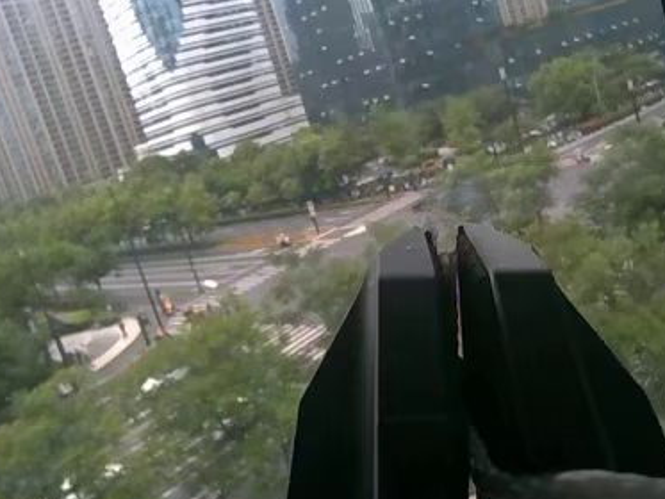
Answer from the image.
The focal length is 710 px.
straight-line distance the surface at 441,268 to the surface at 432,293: 0.4 inches.
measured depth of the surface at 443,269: 3.3 inches.
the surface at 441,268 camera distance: 3.4 inches.
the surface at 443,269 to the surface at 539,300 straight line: 0.5 inches.
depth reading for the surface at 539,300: 2.9 inches.
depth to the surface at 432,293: 3.0 inches.
